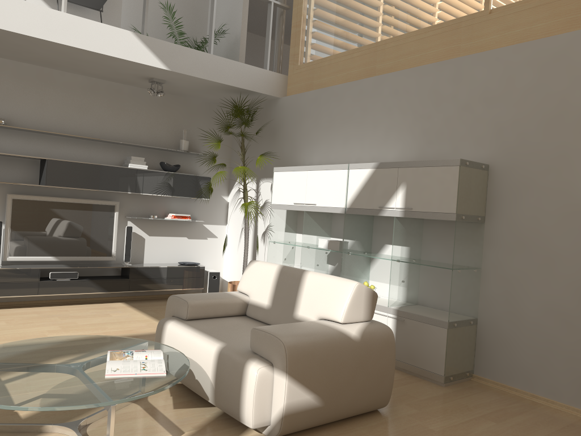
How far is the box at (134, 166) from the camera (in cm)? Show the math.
Opposite edges: (124, 164), (148, 167)
Physical size ≈ 29.6 cm
Apparent size = √((148 − 124)² + (167 − 164)²) = 24 px
Focal length ≈ 500 px
Depth = focal length × physical size / apparent size = 500 × 29.6 / 24 = 616.7 cm
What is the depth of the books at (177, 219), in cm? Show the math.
Opposite edges: (164, 218), (191, 219)
Physical size ≈ 36.1 cm
Apparent size = √((191 − 164)² + (219 − 218)²) = 27 px
Depth = focal length × physical size / apparent size = 500 × 36.1 / 27 = 668.5 cm
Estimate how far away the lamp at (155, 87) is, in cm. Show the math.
Opposite edges: (153, 79), (153, 96)
Physical size ≈ 19.9 cm
Apparent size = 96 − 79 = 17 px
Depth = focal length × physical size / apparent size = 500 × 19.9 / 17 = 585.3 cm
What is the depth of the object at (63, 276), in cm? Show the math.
Opposite edges: (49, 275), (78, 275)
Physical size ≈ 33.3 cm
Apparent size = 78 − 49 = 29 px
Depth = focal length × physical size / apparent size = 500 × 33.3 / 29 = 574.1 cm
